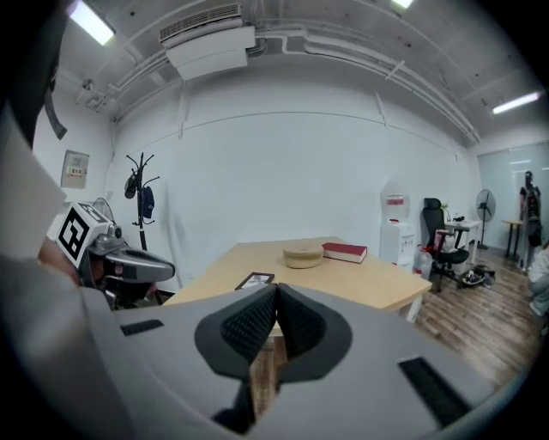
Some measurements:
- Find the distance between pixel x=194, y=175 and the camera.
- about 1269 millimeters
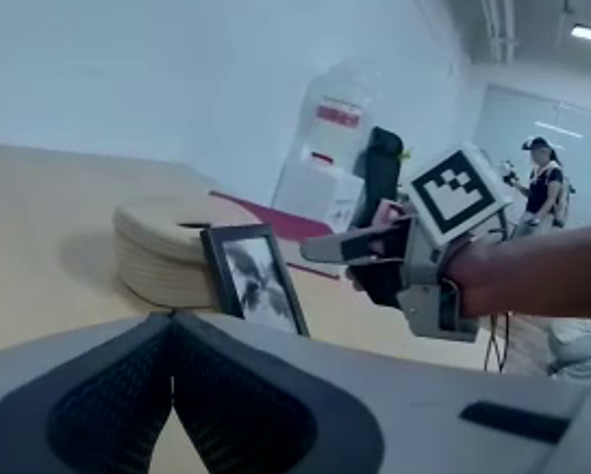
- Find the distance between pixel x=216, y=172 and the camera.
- about 1250 millimeters
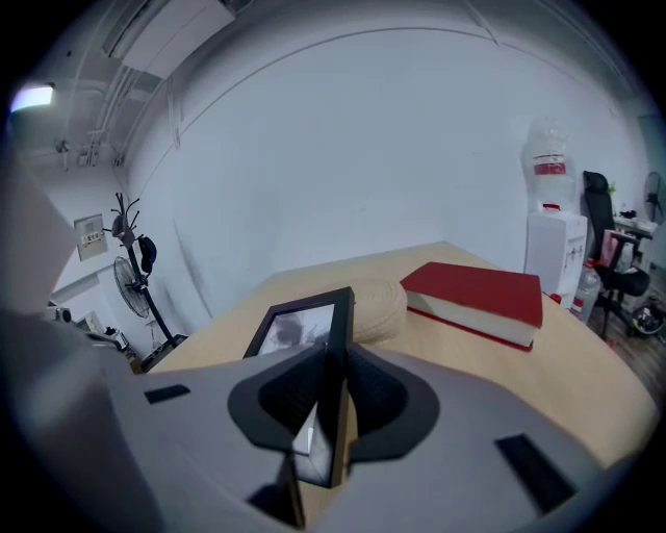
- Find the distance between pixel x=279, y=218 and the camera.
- about 868 millimeters
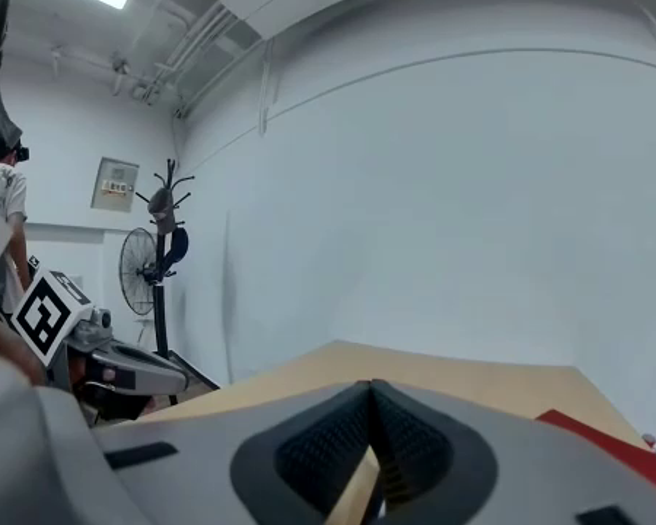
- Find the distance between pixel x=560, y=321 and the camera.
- about 487 millimeters
